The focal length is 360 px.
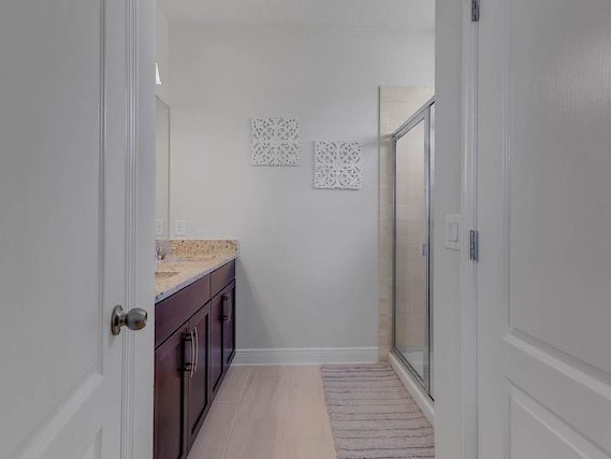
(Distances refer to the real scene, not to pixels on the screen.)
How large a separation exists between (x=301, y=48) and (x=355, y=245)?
63.8 inches

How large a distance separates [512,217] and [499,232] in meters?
0.06

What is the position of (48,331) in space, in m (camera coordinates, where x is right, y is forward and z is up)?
(-0.35, 0.51, -0.14)

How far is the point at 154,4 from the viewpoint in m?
0.95

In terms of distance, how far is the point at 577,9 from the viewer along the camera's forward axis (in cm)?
66

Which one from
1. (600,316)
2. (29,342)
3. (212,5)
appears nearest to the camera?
(29,342)

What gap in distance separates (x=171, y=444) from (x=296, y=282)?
1619mm

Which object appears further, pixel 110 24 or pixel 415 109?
pixel 415 109

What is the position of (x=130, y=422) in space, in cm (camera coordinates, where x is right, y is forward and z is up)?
(-38, 80, -42)

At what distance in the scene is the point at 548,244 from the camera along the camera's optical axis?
73 centimetres

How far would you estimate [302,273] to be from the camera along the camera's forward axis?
2.88 m

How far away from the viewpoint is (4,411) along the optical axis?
421mm

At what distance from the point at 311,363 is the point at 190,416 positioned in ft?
4.61

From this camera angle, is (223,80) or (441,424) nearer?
(441,424)

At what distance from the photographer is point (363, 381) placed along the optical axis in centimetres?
254

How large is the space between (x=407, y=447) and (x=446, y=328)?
87 centimetres

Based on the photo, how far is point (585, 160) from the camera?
637 millimetres

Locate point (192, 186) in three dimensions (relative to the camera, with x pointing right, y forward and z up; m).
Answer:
(-0.87, 2.85, 0.33)

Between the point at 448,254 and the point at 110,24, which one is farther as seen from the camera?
the point at 448,254

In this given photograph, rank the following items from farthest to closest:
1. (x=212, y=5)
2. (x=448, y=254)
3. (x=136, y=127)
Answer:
(x=212, y=5)
(x=448, y=254)
(x=136, y=127)

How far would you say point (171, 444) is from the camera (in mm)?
1363

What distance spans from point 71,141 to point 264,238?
2308 mm

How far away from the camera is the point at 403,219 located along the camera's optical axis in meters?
2.69
